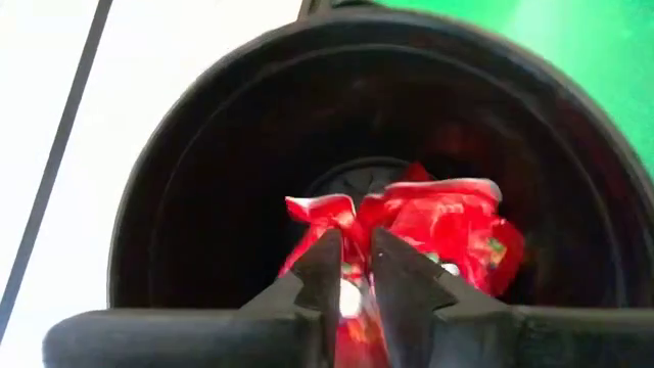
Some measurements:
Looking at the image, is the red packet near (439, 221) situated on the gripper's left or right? Right, no doubt.
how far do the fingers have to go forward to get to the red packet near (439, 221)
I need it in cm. 1.2 centimetres ahead.
